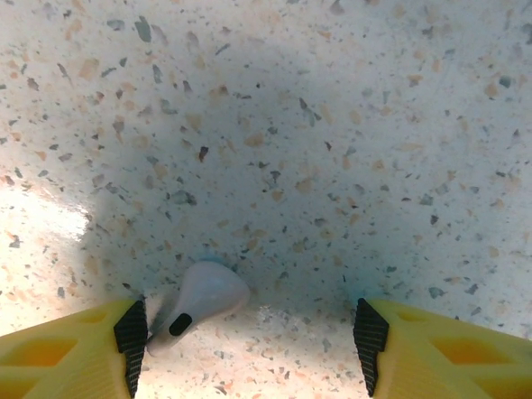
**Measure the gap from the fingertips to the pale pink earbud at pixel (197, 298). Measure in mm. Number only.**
20

